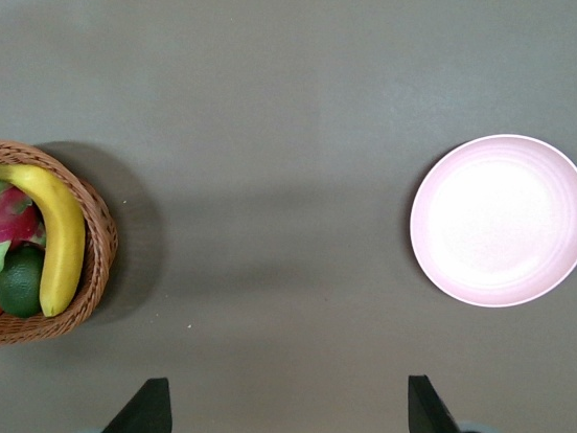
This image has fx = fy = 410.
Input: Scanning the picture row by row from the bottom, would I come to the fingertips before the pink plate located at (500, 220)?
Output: yes
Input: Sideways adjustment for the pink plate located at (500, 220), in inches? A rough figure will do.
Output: right: 9 inches
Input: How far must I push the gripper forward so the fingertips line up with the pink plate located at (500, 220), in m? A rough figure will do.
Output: 0.31 meters
